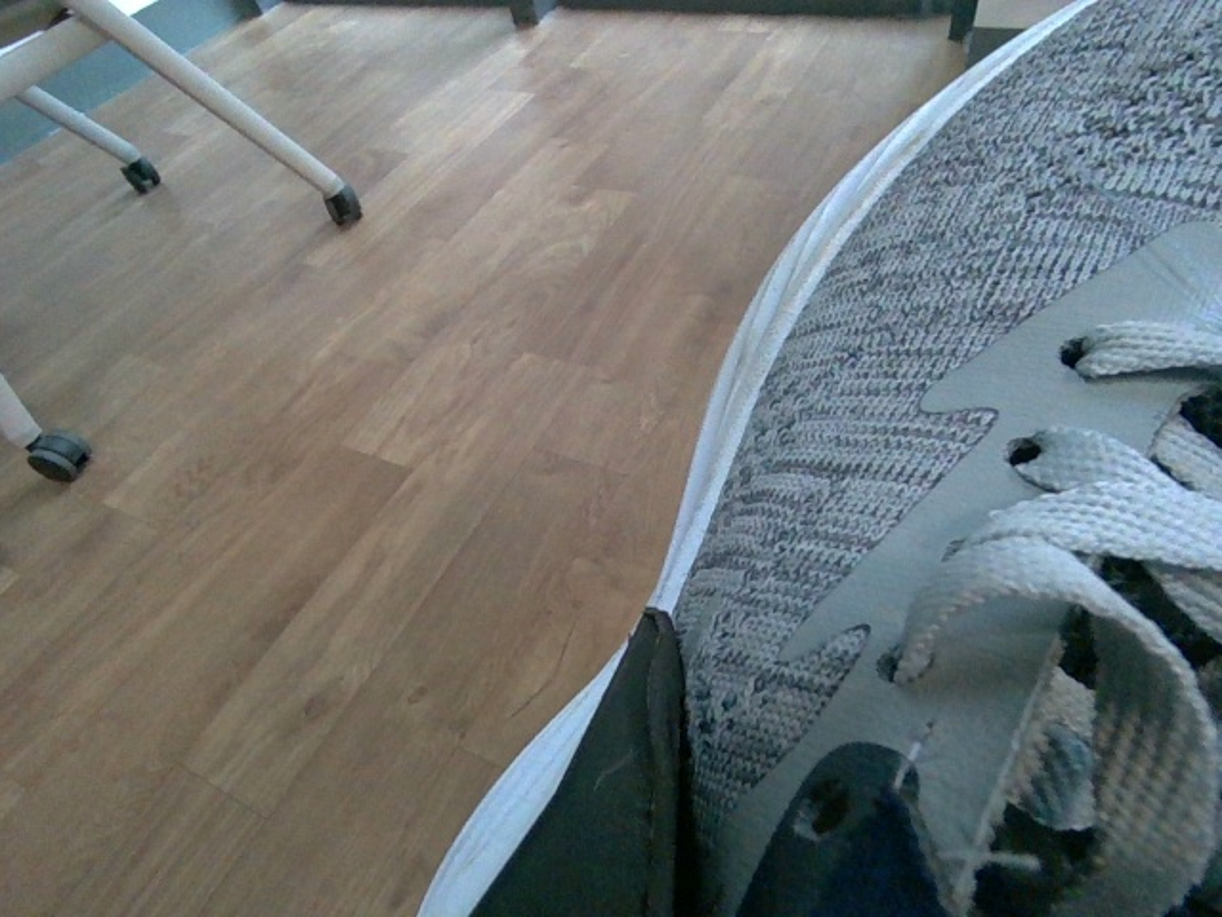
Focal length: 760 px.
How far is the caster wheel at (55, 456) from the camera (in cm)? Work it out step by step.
Real size: about 5.2 cm
Edge pixels: (44, 474), (71, 434)
Size in pixels = sqrt((71 - 44)^2 + (474 - 434)^2) = 48 px
Distance = focal length * real size / size in pixels = 760 * 5.2 / 48 = 82.3 cm
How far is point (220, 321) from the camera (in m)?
1.05
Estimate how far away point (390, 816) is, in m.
0.56
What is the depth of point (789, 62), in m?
1.23
